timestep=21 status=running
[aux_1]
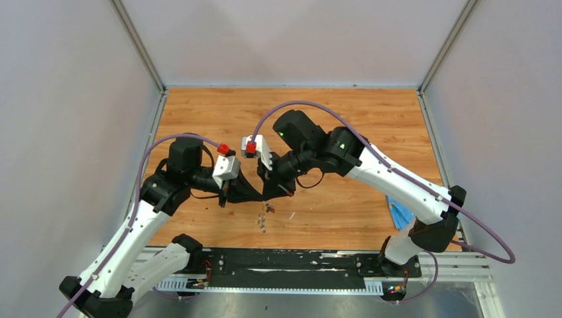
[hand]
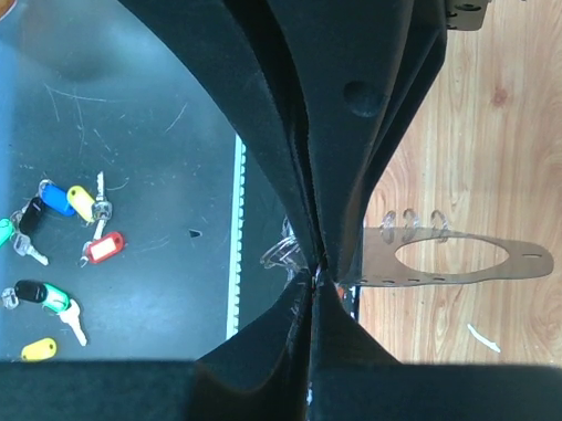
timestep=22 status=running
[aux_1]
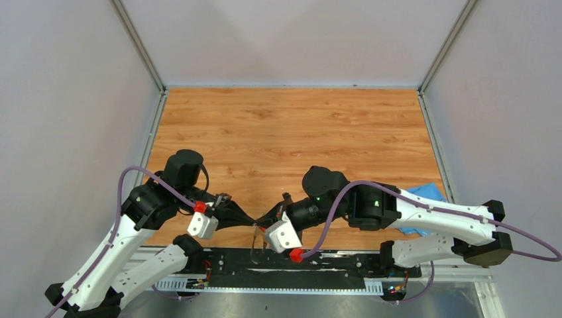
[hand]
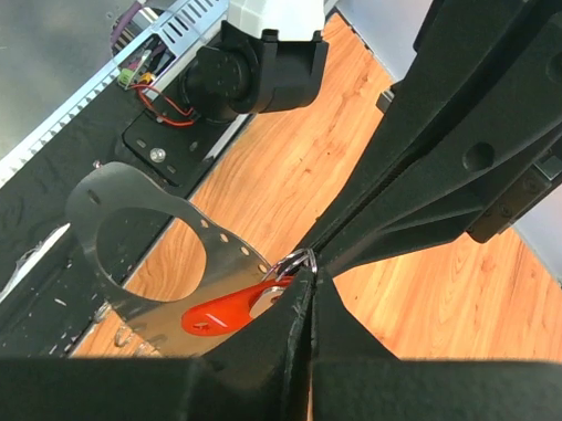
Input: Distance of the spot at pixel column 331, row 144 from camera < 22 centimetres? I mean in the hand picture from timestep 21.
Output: Yes
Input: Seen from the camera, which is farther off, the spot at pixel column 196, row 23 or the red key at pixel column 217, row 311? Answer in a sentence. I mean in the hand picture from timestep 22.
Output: Given the spot at pixel column 196, row 23 and the red key at pixel column 217, row 311, the farther one from the lens is the spot at pixel column 196, row 23.
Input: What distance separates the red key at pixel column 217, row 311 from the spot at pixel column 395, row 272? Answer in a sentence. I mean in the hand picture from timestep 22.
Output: Measured in 3D, the distance from the red key at pixel column 217, row 311 to the spot at pixel column 395, row 272 is 46.2 centimetres.
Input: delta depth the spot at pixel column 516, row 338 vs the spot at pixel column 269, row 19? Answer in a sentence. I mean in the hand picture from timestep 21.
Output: The extra depth of the spot at pixel column 516, row 338 over the spot at pixel column 269, row 19 is 30.2 centimetres.
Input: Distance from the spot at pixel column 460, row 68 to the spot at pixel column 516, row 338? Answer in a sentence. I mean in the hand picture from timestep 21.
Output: A string stretched from the spot at pixel column 516, row 338 to the spot at pixel column 460, row 68 would measure 23.8 centimetres.
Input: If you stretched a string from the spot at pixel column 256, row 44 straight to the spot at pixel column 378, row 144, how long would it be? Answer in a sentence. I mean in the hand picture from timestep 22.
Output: The actual distance between the spot at pixel column 256, row 44 and the spot at pixel column 378, row 144 is close to 23.7 centimetres.
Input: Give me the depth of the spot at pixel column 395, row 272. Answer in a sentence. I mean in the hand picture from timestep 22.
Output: The distance between the lens and the spot at pixel column 395, row 272 is 60.7 centimetres.
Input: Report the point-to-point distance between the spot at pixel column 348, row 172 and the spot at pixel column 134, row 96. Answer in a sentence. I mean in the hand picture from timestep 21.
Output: Measured in 3D, the distance from the spot at pixel column 348, row 172 to the spot at pixel column 134, row 96 is 47.9 centimetres.
